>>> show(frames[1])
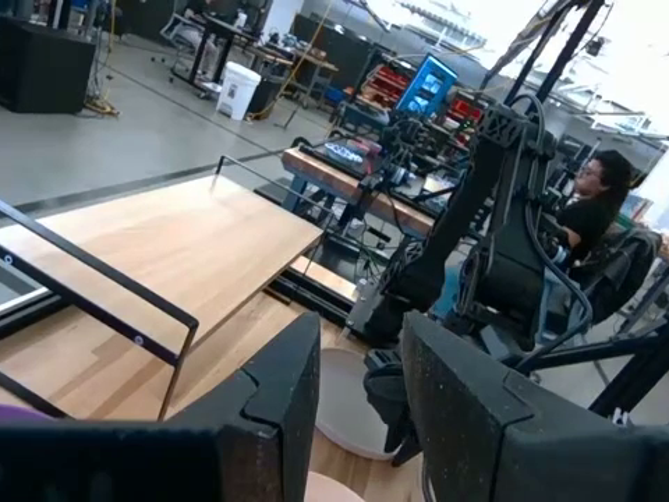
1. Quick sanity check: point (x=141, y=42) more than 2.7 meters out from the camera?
Yes.
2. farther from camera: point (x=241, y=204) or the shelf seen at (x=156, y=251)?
Point (x=241, y=204).
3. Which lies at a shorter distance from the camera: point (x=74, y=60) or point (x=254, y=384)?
Point (x=254, y=384).
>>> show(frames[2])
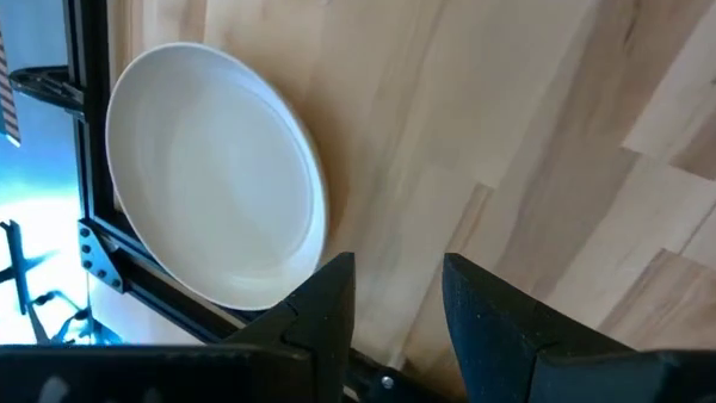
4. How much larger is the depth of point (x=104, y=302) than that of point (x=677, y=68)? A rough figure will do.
About 0.3 meters.
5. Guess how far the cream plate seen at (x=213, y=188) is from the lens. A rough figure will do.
About 0.3 meters.
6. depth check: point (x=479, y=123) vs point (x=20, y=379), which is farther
Point (x=479, y=123).
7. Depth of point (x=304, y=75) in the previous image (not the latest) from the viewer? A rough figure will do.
About 5.1 meters.
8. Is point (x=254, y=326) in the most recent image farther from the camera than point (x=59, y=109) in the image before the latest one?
No.
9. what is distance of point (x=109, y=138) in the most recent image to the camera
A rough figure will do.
About 0.3 meters.
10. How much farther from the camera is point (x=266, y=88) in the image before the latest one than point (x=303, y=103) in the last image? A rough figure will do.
4.8 meters.
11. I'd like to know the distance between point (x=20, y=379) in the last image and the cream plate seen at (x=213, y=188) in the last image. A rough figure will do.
About 0.3 meters.
